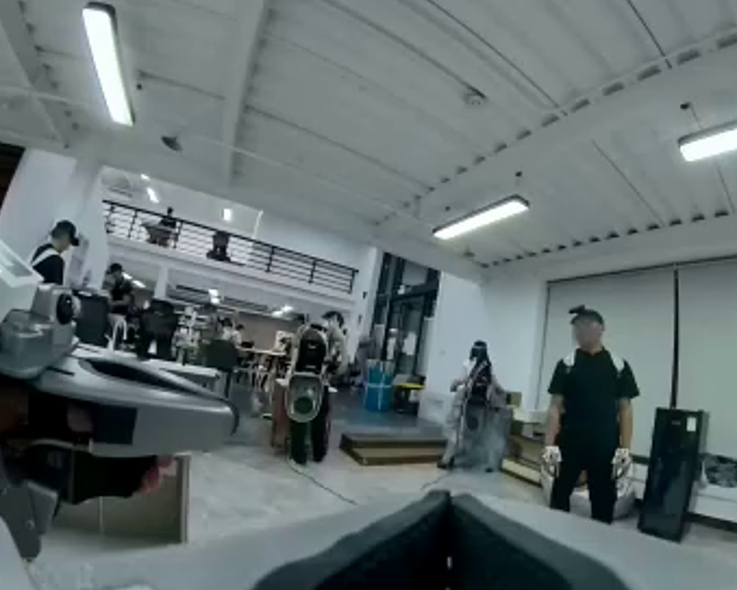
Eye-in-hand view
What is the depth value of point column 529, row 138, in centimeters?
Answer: About 224.6 centimeters from the camera.
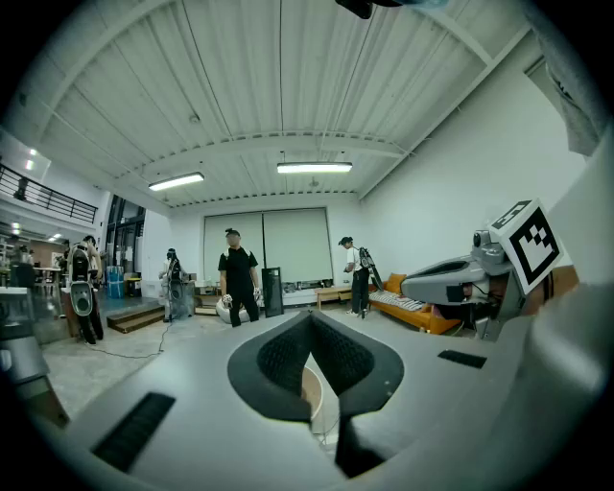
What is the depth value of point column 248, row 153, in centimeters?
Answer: About 220.5 centimeters from the camera.
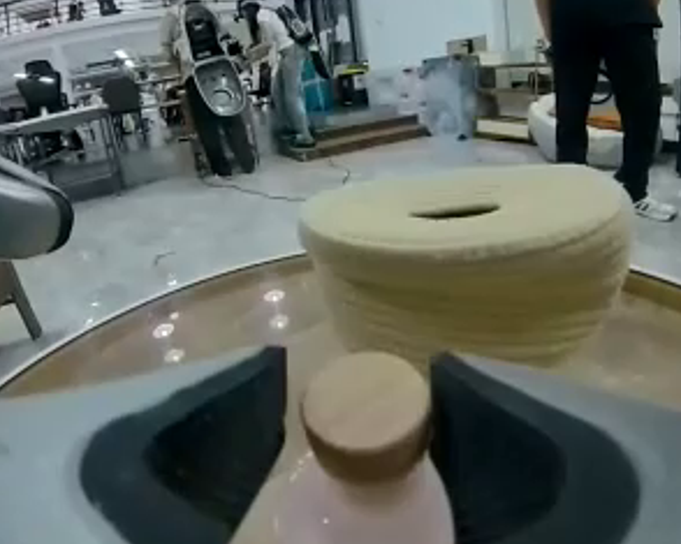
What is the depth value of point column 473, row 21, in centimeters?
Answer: About 303.3 centimeters from the camera.
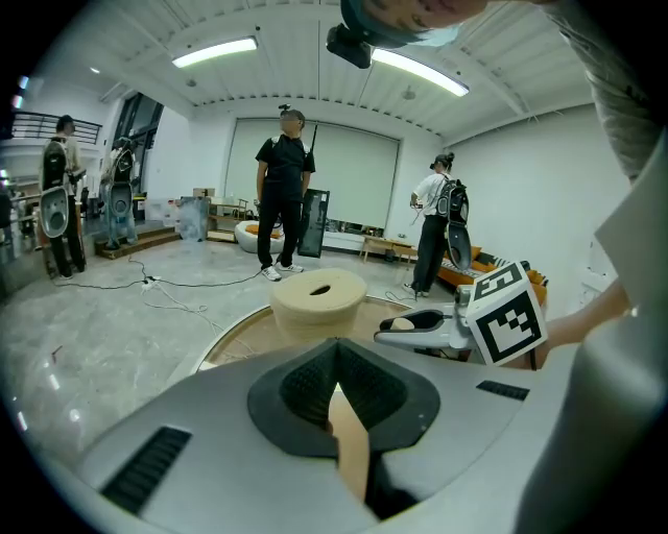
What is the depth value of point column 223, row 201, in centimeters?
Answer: About 276.7 centimeters from the camera.
